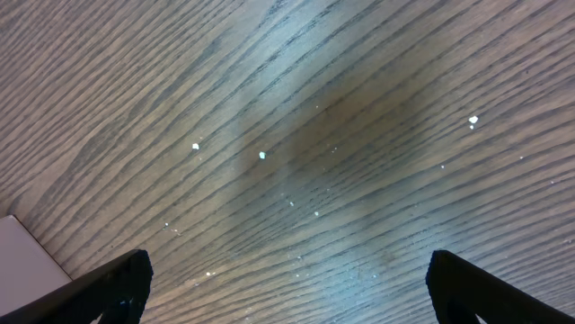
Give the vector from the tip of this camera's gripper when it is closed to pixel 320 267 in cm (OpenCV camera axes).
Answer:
(2.4, 3.7, 10.0)

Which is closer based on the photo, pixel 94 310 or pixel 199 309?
pixel 94 310

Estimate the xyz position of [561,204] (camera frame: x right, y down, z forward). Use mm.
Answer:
(155, 25, 162)

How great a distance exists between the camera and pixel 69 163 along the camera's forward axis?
0.199 m

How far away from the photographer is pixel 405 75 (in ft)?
0.507

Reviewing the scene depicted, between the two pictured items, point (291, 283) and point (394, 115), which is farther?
point (291, 283)

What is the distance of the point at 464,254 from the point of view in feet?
0.584

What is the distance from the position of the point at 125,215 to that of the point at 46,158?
0.067 m

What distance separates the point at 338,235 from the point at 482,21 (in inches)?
5.51

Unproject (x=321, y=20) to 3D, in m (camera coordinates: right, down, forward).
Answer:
(0.019, -0.074, 0.153)

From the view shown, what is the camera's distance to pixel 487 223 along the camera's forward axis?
0.560ft

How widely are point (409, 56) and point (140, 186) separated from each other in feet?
0.602

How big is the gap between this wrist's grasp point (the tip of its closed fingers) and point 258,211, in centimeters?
9.6

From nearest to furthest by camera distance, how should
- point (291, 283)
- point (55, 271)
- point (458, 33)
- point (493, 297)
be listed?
point (493, 297), point (458, 33), point (291, 283), point (55, 271)

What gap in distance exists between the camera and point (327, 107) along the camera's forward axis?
6.50 inches

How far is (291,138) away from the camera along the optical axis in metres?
0.173

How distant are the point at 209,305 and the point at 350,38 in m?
0.205

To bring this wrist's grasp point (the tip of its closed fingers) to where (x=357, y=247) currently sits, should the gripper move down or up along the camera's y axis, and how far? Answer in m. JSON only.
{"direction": "down", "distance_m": 0.020}

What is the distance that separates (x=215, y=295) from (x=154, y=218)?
0.237 feet

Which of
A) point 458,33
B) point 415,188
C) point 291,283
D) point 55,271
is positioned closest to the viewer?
point 458,33

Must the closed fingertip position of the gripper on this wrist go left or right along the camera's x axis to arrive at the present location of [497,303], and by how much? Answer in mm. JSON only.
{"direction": "right", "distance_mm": 47}

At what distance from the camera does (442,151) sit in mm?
163

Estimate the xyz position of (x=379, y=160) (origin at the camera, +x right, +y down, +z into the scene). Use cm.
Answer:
(5.5, 0.0, 16.9)

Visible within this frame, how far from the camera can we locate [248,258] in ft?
0.658

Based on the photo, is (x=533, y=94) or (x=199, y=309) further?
(x=199, y=309)

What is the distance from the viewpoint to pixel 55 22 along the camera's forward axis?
0.173 meters
